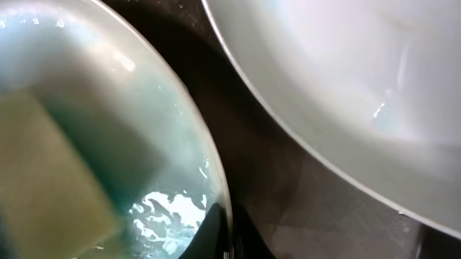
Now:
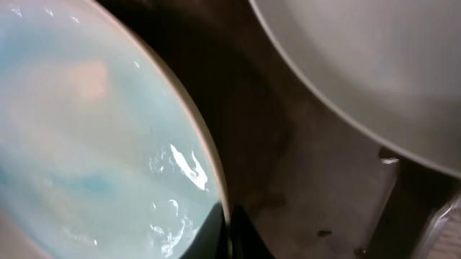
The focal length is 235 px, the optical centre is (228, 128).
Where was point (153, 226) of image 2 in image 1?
out of view
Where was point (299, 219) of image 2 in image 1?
out of view
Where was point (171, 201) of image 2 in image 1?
out of view
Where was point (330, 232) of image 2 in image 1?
out of view
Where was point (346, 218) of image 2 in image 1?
out of view
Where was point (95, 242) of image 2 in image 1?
out of view
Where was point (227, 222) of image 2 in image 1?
on the gripper
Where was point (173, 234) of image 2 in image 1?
out of view
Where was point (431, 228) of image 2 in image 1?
out of view
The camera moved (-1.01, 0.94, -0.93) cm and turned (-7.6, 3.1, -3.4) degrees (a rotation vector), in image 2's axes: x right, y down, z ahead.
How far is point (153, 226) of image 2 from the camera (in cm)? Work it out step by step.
Same point in image 1: out of view, so can't triangulate
Estimated depth ≈ 11.9 cm
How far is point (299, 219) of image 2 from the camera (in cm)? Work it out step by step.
Same point in image 1: out of view, so can't triangulate
Estimated depth ≈ 12.3 cm
